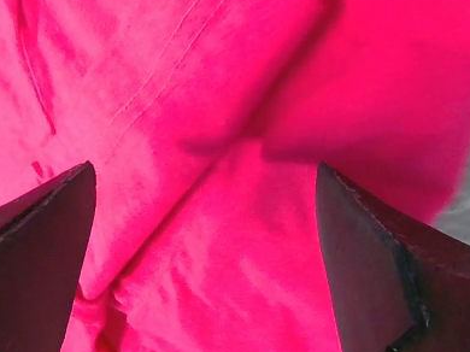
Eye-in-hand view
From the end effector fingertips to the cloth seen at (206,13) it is 50 mm.
